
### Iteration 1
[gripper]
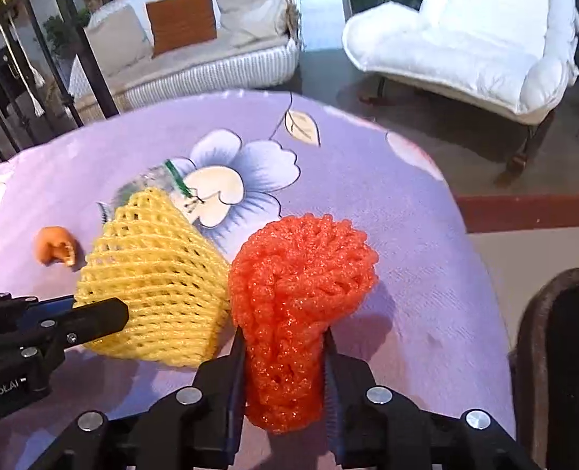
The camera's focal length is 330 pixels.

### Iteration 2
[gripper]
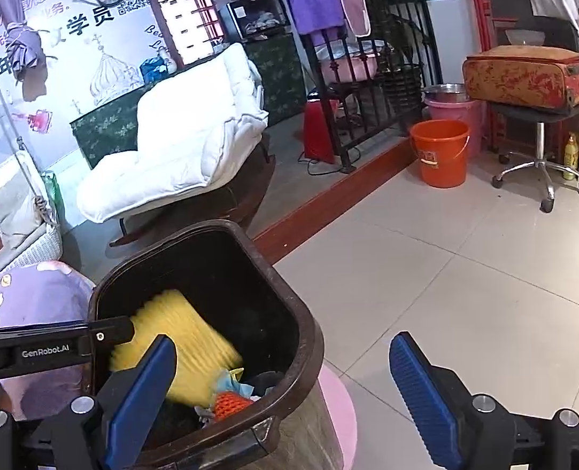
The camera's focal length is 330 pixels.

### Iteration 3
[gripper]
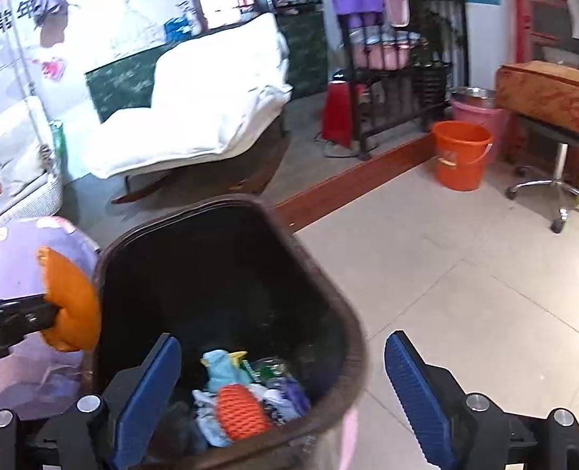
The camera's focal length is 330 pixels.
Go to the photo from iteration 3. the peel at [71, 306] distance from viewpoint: 0.143 metres
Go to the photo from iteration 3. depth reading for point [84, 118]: 2.102 metres
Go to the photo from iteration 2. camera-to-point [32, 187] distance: 1.296 metres
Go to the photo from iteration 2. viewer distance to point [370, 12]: 1.342 metres
